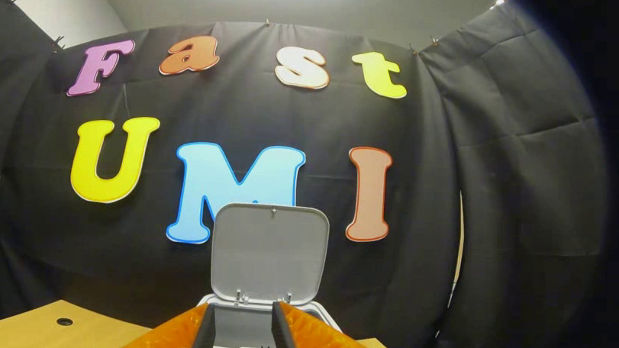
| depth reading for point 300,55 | 80.0 centimeters |
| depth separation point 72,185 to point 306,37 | 39.5 centimeters |
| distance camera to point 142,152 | 54.8 centimeters |
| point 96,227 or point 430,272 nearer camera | point 96,227 |
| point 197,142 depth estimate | 59.0 centimeters |
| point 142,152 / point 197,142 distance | 16.4 centimeters |
